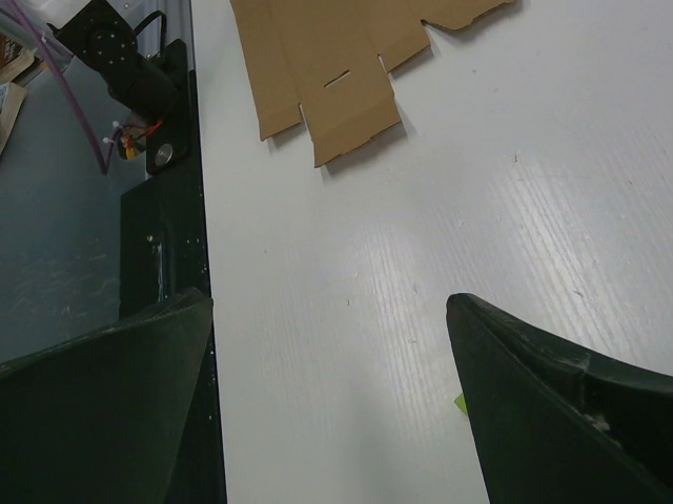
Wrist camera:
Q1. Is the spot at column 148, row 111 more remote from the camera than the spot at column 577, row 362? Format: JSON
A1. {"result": true}

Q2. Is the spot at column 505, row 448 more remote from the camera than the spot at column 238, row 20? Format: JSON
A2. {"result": false}

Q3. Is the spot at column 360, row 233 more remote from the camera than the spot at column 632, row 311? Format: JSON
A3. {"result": true}

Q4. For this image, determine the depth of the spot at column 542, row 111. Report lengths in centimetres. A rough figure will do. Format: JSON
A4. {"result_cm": 30}

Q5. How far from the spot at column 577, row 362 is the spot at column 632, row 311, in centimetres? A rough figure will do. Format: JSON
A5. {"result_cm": 21}

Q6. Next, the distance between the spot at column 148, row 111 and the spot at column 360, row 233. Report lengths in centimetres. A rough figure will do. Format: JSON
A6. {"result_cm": 33}

